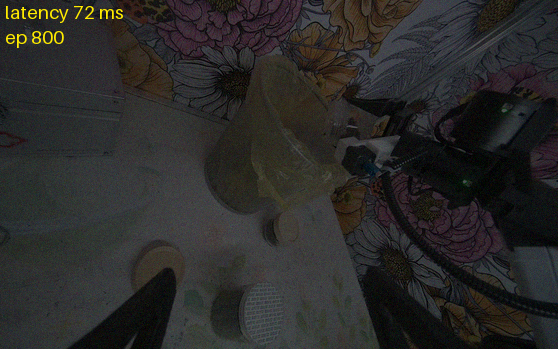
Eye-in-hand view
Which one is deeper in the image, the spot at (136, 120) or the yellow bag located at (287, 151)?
spot at (136, 120)
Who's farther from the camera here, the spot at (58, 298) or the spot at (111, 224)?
spot at (111, 224)
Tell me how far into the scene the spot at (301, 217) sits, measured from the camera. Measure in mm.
676
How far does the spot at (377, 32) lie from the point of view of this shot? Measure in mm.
530
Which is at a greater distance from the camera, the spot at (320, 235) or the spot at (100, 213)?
spot at (320, 235)
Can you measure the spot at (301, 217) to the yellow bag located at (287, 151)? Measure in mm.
421
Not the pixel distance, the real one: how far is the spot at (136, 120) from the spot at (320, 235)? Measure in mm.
631
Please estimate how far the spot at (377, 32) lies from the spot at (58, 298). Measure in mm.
815
